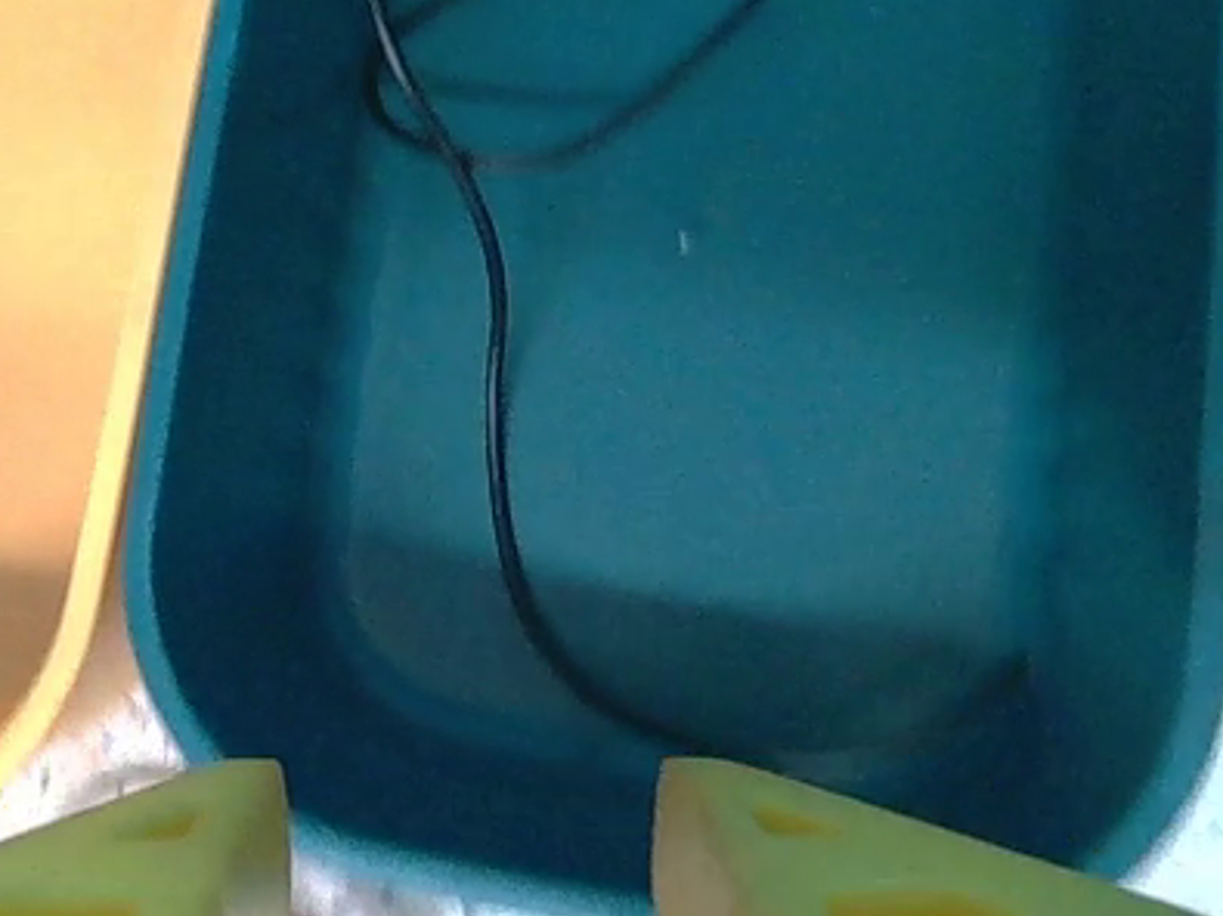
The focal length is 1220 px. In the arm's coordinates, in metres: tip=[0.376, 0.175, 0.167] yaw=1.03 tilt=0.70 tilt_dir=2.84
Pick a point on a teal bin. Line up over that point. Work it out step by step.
Teal bin: at (883, 363)
Where the gripper would land: (619, 714)
Offset right in the image ≈ 0.055 m
Offset up in the image ≈ 0.067 m
Image right, in the arm's axes = (cos(yaw), sin(yaw)) = (cos(1.03), sin(1.03)) = (0.515, 0.857)
Image up, in the arm's axes = (-sin(yaw), cos(yaw)) = (-0.857, 0.515)
Move = offset right × image right + offset up × image up = 0.055 × (0.515, 0.857) + 0.067 × (-0.857, 0.515) = (-0.029, 0.082) m
Target = tip + move = (0.376, 0.175) + (-0.029, 0.082) = (0.347, 0.257) m
Distance to move = √((-0.029)² + 0.082²) = 0.087 m
Lined up to begin with (within 0.02 m)? 0.087 ≥ 0.02, so no
